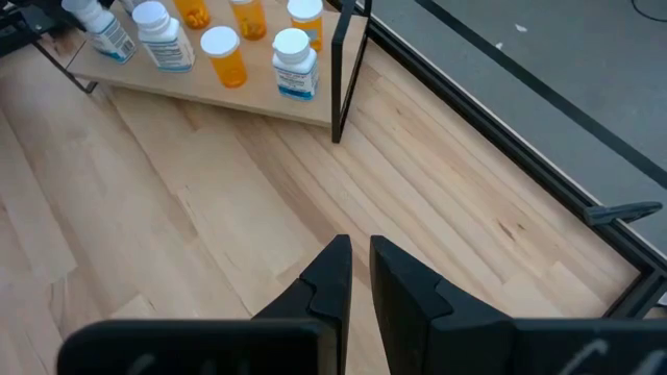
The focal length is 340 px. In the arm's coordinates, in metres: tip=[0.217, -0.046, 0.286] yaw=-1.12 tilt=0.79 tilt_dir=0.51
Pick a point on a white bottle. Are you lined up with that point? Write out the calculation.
White bottle: at (163, 38)
Spot straight below the gripper: (353, 316)
Offset right in the picture ≈ -0.230 m
Offset up in the picture ≈ 0.315 m
Picture right, in the arm's axes = (cos(yaw), sin(yaw)) = (cos(-1.12), sin(-1.12)) = (0.436, -0.900)
Picture up, in the arm's axes = (-sin(yaw), cos(yaw)) = (0.900, 0.436)
Move = offset right * picture right + offset up * picture up = -0.230 * (0.436, -0.900) + 0.315 * (0.900, 0.436) = (0.183, 0.344) m
Target = tip + move = (0.217, -0.046) + (0.183, 0.344) = (0.400, 0.298) m
Length of the move = sqrt(0.183^2 + 0.344^2) = 0.390 m
Lined up (within 0.02 m)? 0.390 >= 0.02, so no
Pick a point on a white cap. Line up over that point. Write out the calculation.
White cap: at (221, 41)
Spot straight below the gripper: (353, 316)
Offset right in the picture ≈ -0.154 m
Offset up in the picture ≈ 0.302 m
Picture right, in the arm's axes = (cos(yaw), sin(yaw)) = (cos(-1.12), sin(-1.12)) = (0.436, -0.900)
Picture up, in the arm's axes = (-sin(yaw), cos(yaw)) = (0.900, 0.436)
Move = offset right * picture right + offset up * picture up = -0.154 * (0.436, -0.900) + 0.302 * (0.900, 0.436) = (0.205, 0.270) m
Target = tip + move = (0.217, -0.046) + (0.205, 0.270) = (0.422, 0.224) m
Length of the move = sqrt(0.205^2 + 0.270^2) = 0.339 m
Lined up to begin with (within 0.02 m)? 0.339 >= 0.02, so no
